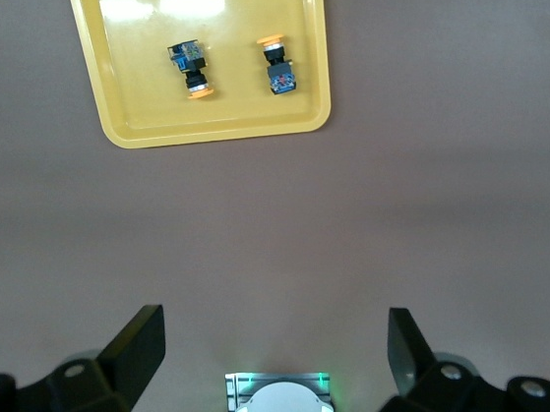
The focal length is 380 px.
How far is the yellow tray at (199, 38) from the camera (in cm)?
52.2
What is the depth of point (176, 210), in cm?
61.6
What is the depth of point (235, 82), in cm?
56.1
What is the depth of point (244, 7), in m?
0.532
